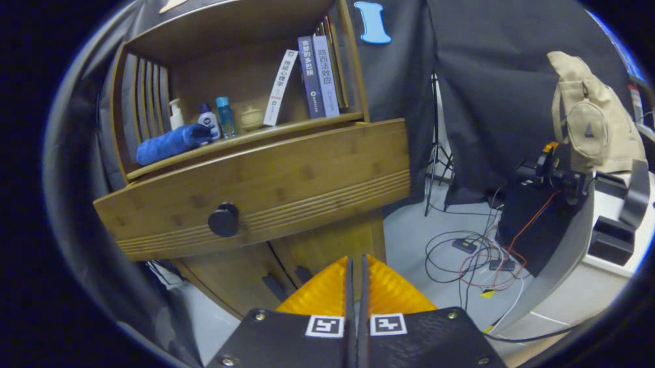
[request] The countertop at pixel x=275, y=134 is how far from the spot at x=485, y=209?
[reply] 132.5 cm.
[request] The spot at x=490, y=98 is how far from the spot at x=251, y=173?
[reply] 109.5 cm.
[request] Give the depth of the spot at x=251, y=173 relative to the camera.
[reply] 25.3 cm.
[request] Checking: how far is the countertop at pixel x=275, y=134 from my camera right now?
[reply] 37.6 cm.
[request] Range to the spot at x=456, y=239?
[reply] 95.2 cm.
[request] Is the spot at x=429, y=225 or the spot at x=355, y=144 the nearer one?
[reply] The spot at x=355, y=144.
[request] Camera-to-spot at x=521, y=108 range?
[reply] 61.0 cm.
